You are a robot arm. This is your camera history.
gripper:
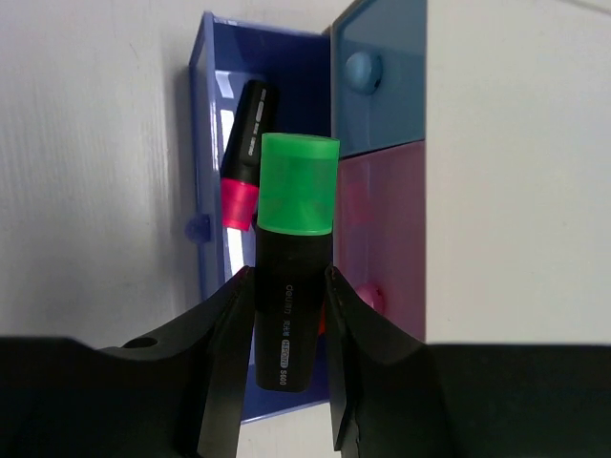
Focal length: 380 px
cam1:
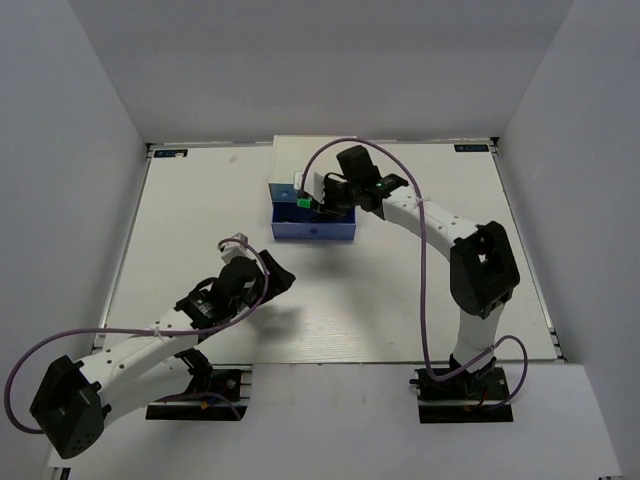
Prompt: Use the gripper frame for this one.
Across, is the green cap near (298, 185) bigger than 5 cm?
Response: No

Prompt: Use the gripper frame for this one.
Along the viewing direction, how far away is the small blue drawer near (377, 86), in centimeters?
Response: Around 17.6 cm

